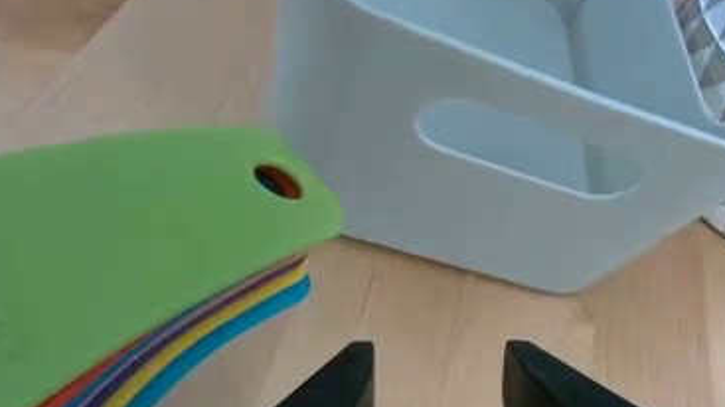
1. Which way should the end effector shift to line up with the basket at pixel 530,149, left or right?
right
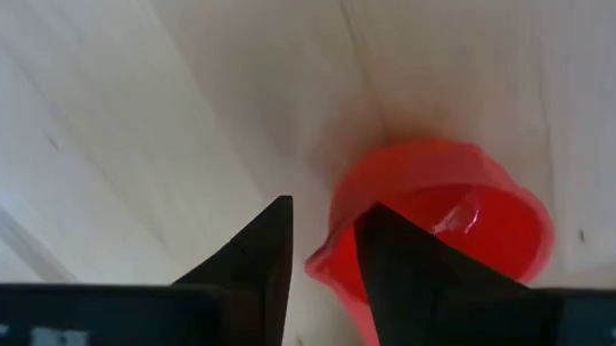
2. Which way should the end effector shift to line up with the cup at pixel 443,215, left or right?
right
